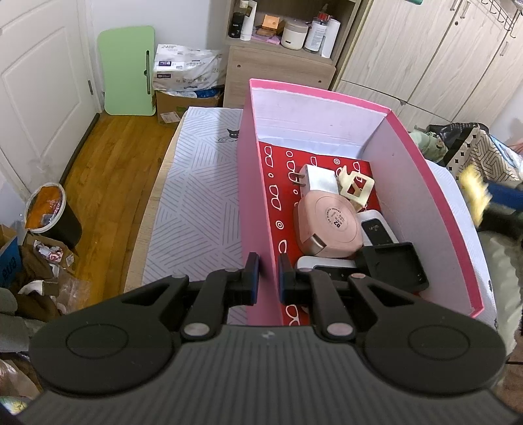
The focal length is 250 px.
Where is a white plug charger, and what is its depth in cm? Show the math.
Location: (319, 180)
Endpoints: (299, 180), (336, 179)
Apparent span = √((336 − 299)² + (180 − 179)²) = 37 px
Physical span ≈ 4.8 cm
Depth = focal length × physical span ÷ apparent span = 250 × 4.8 ÷ 37 = 32.4 cm
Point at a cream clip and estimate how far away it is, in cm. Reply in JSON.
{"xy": [356, 188], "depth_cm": 32.3}
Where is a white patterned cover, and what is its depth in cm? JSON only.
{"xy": [196, 196], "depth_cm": 29.2}
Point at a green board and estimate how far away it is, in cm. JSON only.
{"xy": [129, 70], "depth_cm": 109.8}
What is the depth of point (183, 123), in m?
0.364
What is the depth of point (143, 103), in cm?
126.1
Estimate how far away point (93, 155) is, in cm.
110.9
